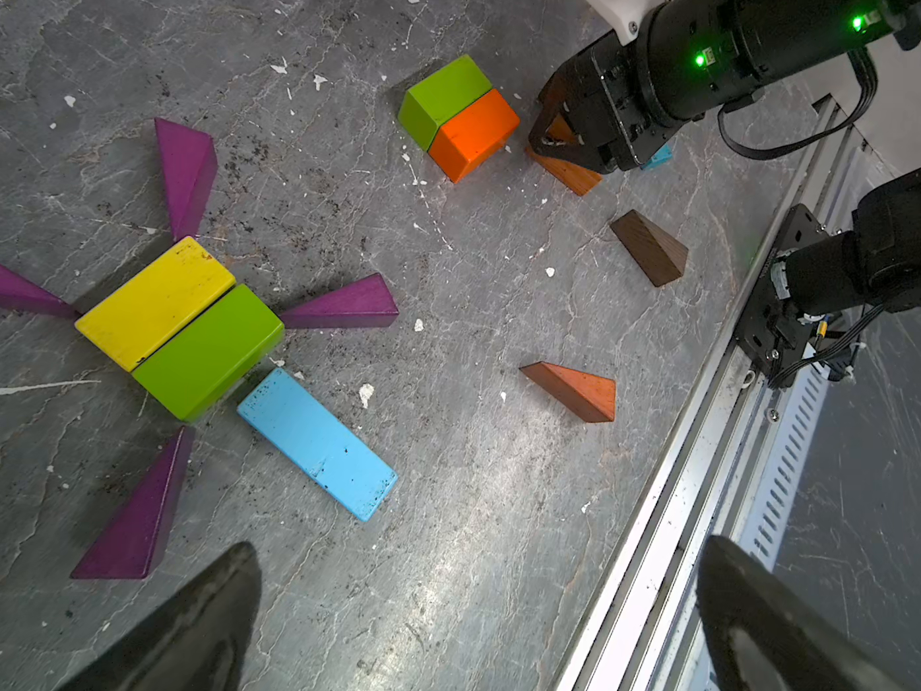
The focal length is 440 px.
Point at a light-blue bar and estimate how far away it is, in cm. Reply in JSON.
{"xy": [317, 441], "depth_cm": 23.0}
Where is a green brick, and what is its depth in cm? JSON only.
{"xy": [208, 348], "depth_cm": 20.8}
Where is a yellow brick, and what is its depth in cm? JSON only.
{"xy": [156, 302], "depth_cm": 20.4}
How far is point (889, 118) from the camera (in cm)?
56.3
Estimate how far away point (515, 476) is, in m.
0.28
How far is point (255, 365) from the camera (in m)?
0.24
